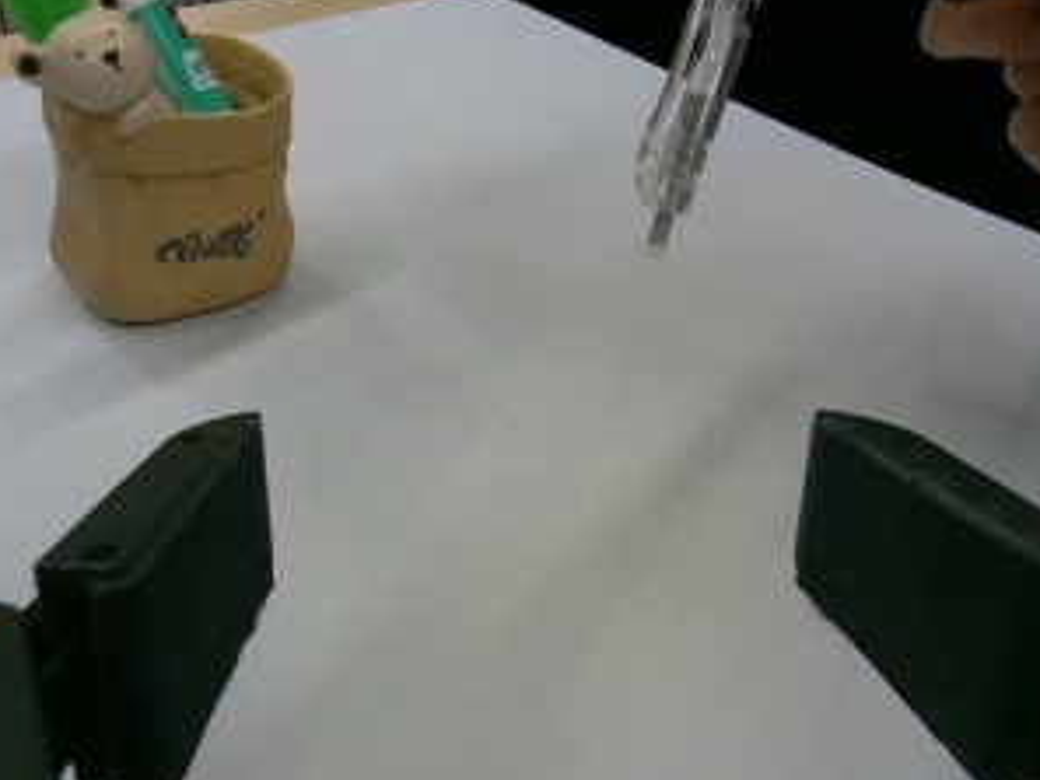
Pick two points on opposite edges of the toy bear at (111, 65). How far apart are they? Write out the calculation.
True size ~ 2.9 cm
Opposite edges: (64, 104), (146, 39)
Size in pixels = sqrt((146 - 64)**2 + (104 - 39)**2) = 105 px
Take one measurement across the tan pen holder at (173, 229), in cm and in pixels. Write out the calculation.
True size ~ 7.0 cm
Opposite edges: (59, 181), (283, 176)
Size in pixels = sqrt((283 - 59)**2 + (181 - 176)**2) = 224 px
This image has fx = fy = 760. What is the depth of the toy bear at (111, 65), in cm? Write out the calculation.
Depth = focal length * true size / size in pixels = 760 * 2.9 / 105 = 21.0 cm
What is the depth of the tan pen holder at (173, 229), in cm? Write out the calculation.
Depth = focal length * true size / size in pixels = 760 * 7.0 / 224 = 23.8 cm
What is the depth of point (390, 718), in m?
0.186
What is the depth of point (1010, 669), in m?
0.070
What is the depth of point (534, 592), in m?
0.220
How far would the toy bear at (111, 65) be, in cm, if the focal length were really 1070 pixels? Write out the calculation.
Depth = focal length * true size / size in pixels = 1070 * 2.9 / 105 = 29.6 cm
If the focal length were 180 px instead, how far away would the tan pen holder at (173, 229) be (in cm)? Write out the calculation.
Depth = focal length * true size / size in pixels = 180 * 7.0 / 224 = 5.6 cm
